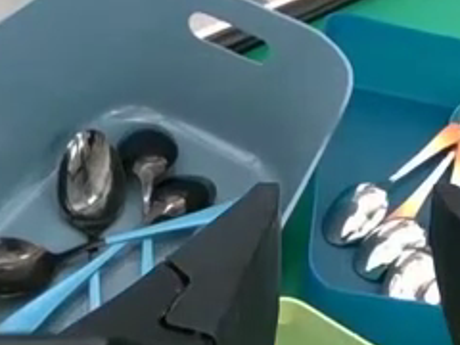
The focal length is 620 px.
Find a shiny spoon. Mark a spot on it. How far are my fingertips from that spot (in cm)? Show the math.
Where the fingertips would meet: at (357, 212), depth ≈ 11.0 cm
Shiny spoon: at (146, 148), depth ≈ 41.5 cm
Ahead = object depth − fingertip depth = 41.5 − 11.0 = 30.5 cm
Right of the fingertips ≈ -11.2 cm
Down from the fingertips ≈ 1.1 cm
Total distance = √(ahead² + right² + down²) = √(30.5² + (-11.2)² + 1.1²) = 32.5 cm
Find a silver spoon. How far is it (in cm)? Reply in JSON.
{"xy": [359, 206], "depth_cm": 43.5}
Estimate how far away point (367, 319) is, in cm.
35.4
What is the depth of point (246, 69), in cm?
39.9
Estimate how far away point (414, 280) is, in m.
0.392
